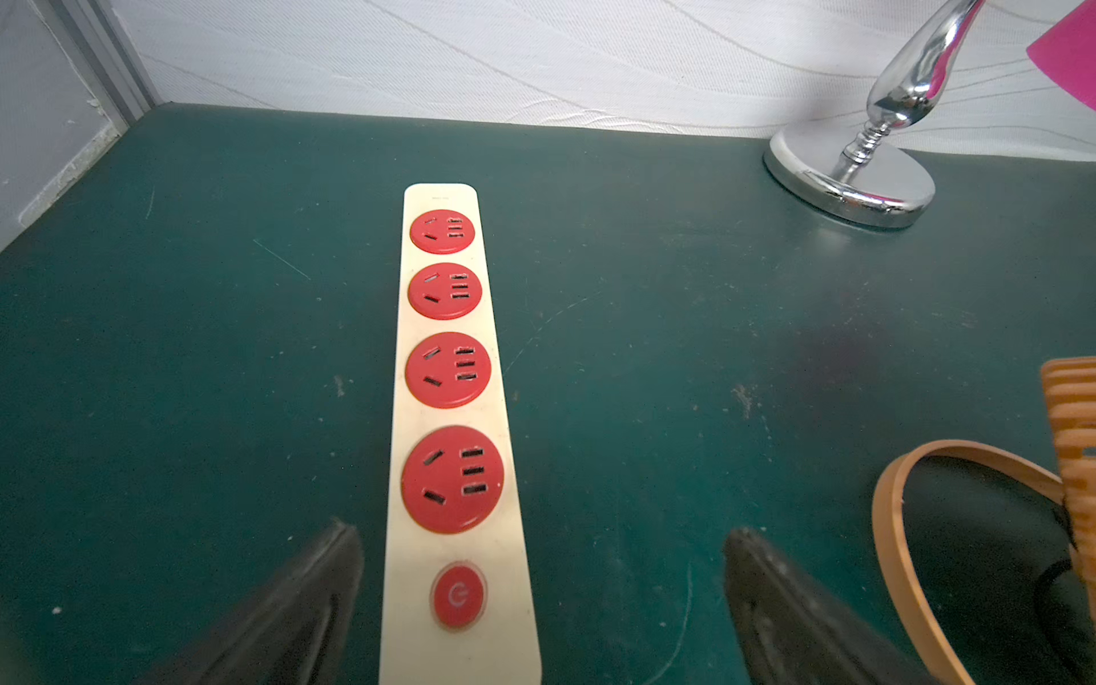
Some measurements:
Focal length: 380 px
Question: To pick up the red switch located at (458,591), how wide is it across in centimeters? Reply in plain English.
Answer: About 1.5 cm, judging by the image.

